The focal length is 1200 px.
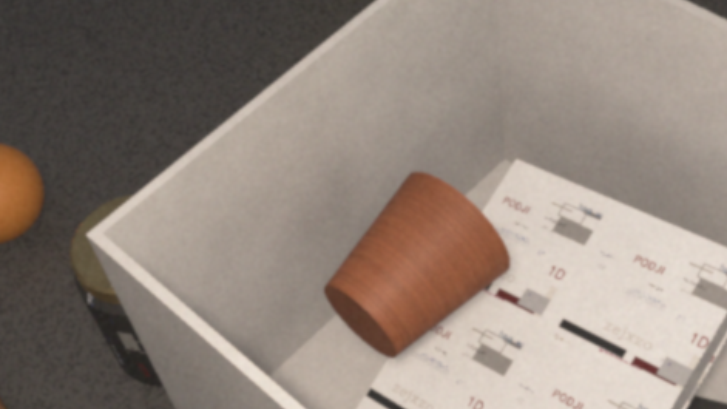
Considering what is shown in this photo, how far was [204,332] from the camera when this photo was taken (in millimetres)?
535

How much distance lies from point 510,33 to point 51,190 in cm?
37.0

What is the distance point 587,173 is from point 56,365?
0.375 metres

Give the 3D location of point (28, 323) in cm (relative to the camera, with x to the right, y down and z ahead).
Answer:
(-23.2, 8.2, 82.1)

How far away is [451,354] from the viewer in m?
0.698

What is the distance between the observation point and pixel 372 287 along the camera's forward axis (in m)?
0.643

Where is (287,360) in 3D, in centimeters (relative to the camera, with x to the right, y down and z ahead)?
(-4.9, 10.1, 77.4)

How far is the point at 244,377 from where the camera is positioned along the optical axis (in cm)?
52.4

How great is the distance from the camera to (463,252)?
652 millimetres

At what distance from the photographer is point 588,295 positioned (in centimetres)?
68.3

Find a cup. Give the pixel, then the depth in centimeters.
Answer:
(415, 264), 64.6 centimeters

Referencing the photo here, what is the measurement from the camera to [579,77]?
0.725 meters

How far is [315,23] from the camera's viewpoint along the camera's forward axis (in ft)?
3.176

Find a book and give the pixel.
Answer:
(553, 377)
